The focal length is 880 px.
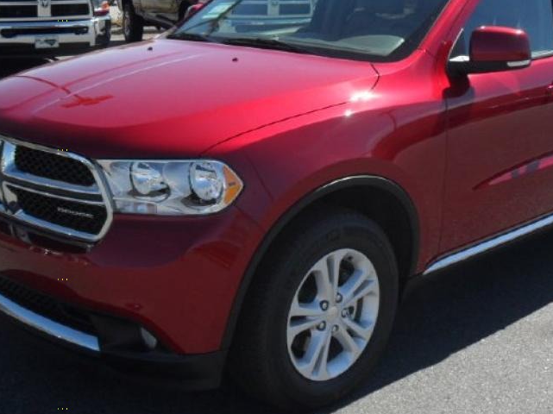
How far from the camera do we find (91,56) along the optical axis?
13.7ft

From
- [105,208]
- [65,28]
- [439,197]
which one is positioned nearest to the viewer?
[105,208]

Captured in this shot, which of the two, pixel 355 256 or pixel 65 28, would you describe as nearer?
pixel 355 256

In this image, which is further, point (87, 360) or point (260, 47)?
point (260, 47)

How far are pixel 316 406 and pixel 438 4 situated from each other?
1869 mm

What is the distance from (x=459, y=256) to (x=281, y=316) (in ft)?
3.88

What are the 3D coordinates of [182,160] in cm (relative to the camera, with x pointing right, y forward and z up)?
(-32, 299, 16)

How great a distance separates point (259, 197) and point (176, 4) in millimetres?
11235

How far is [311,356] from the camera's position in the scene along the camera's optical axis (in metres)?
3.43

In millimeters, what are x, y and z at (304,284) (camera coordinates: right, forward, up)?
(107, 3405, -297)

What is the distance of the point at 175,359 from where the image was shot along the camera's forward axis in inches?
120

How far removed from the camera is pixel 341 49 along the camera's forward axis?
3969 mm

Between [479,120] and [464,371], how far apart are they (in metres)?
1.12

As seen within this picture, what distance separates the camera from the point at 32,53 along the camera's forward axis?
39.1ft

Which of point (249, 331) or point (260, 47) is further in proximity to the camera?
point (260, 47)

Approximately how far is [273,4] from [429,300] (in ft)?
5.89

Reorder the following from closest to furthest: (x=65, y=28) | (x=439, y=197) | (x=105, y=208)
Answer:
(x=105, y=208), (x=439, y=197), (x=65, y=28)

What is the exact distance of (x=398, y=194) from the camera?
3560 mm

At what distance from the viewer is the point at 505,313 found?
455cm

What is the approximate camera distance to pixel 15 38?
11.8m

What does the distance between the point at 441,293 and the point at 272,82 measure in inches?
75.9

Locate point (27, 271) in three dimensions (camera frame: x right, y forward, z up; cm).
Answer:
(-89, 321, -23)

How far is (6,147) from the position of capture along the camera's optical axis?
3.36 meters
